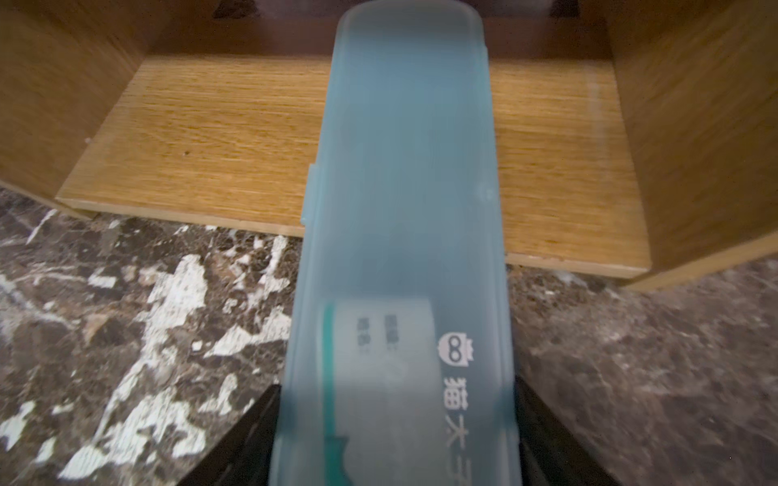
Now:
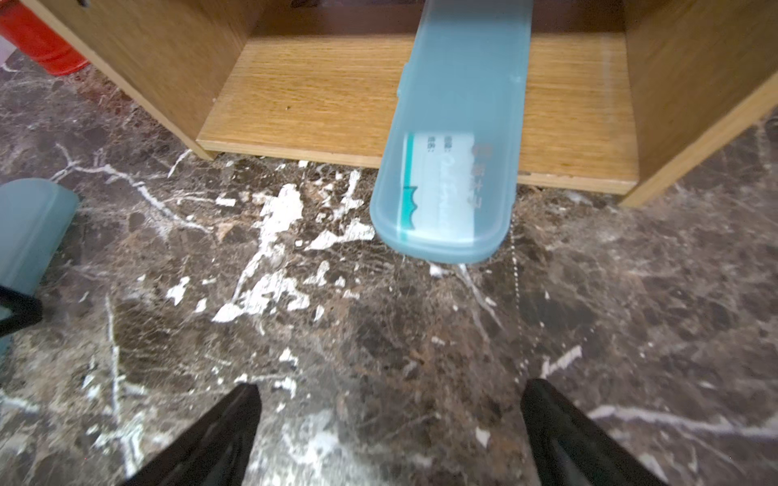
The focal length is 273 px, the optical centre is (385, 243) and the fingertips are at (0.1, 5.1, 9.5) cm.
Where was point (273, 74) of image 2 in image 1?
[172, 106]
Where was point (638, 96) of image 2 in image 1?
[639, 147]
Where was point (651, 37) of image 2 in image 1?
[654, 71]
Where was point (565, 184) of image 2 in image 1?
[553, 266]
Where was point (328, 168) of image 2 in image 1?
[244, 232]
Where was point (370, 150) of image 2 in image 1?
[293, 217]
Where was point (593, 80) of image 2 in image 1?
[580, 122]
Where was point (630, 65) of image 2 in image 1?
[624, 103]
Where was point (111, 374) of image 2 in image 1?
out of view
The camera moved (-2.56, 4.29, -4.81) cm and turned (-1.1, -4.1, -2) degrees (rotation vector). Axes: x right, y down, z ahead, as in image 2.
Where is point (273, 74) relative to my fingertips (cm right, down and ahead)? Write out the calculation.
Match in image 1: (172, 106)
Lens distortion: small
With the camera's turn undone = (172, 106) rotated by (1.1, 4.1, 2) degrees = (205, 100)
Disparity in x = 205 - 273 = -68 px
Pixels from centre = 205 - 385 = -180 px
Depth = (focal length * move right - pixels from centre * move ahead) / disparity = (273 * (-2.56) - (-180) * (-4.81)) / (-68) = (-698.88 - 865.8) / (-68) = -1564.68 / (-68) = 23.0 cm
Right of the camera ~ -9.4 cm
Down from the camera ~ -13.3 cm
Offset = (right, down, depth) - fingertips = (-9.4, -13.3, 23.0) - (0.1, 5.1, 9.5) = (-9.5, -18.4, 13.5) cm
Between the fingers? no
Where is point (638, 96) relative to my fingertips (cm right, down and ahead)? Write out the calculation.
Match in image 1: (639, 147)
Lens distortion: small, but non-square pixels can throw off triangulation
Estimated depth ~ 16.1 cm
Right of the camera ~ 15.0 cm
Down from the camera ~ -8.1 cm
Offset = (right, down, depth) - fingertips = (15.0, -8.1, 16.1) - (0.1, 5.1, 9.5) = (14.9, -13.2, 6.6) cm
Between the fingers? no
